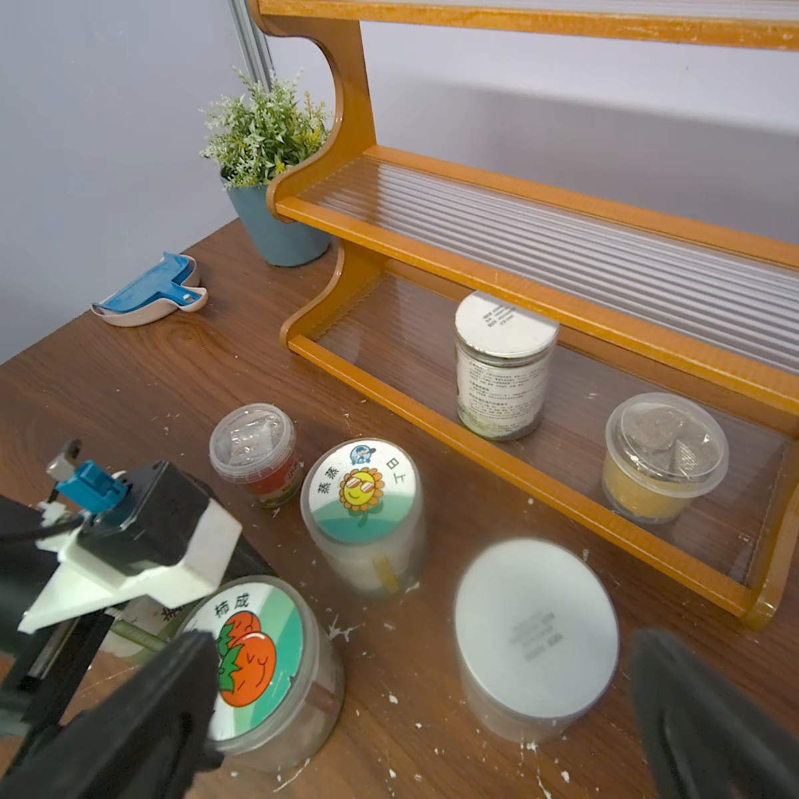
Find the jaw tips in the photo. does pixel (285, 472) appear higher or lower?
Higher
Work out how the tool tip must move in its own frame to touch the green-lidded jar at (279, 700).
Left by 6.7 centimeters, then down by 14.9 centimeters, then forward by 8.2 centimeters
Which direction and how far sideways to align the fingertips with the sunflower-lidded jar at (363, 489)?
Left by 3.0 centimeters
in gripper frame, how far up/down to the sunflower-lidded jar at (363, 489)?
Down by 10.5 centimeters
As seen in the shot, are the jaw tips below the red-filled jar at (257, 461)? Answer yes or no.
Yes
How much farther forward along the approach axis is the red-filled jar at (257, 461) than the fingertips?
24.5 centimeters
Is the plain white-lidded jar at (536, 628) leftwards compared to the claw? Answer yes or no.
No
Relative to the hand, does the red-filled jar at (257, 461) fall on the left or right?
Left
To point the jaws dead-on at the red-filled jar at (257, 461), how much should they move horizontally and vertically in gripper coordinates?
Left by 12.3 centimeters, then down by 11.7 centimeters
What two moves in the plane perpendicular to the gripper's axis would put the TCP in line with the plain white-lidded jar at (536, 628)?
Right by 6.9 centimeters, then down by 11.7 centimeters
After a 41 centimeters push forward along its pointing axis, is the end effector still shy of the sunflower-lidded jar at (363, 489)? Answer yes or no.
No
